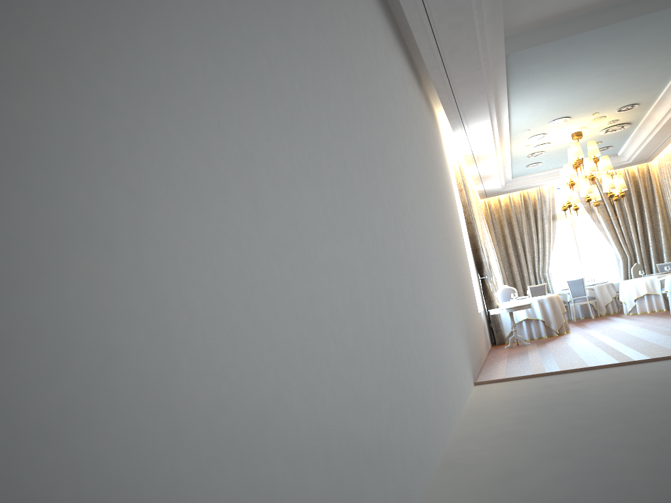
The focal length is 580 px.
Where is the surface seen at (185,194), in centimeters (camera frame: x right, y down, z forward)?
(-38, -14, 148)

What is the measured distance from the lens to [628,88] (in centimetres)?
1064

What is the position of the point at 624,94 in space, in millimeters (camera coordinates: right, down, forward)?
(5456, -2966, 10983)

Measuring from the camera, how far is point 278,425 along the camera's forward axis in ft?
5.64

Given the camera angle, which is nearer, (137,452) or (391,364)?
(137,452)

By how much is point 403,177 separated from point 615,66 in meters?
6.29

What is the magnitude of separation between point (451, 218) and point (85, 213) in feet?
27.0

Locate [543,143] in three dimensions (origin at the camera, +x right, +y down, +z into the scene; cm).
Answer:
(489, -253, 1366)

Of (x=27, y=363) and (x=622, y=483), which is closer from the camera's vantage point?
(x=27, y=363)

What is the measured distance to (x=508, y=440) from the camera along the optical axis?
14.0 feet

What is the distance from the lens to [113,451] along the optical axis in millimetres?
1051

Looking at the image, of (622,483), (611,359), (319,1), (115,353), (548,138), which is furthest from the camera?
(548,138)

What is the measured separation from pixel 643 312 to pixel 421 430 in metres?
12.3

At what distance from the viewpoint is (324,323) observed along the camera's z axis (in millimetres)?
2304

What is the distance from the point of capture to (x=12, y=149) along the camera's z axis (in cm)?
97

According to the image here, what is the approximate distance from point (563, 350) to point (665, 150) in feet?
31.5

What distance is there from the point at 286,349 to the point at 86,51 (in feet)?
3.49

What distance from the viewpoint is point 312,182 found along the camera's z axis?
8.29 ft

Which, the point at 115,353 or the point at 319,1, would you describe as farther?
the point at 319,1

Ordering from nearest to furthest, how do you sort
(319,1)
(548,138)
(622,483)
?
(622,483)
(319,1)
(548,138)

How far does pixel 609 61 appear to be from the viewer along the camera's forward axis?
9165 mm

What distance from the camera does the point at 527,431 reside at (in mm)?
4440

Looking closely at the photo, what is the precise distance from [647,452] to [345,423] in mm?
2168
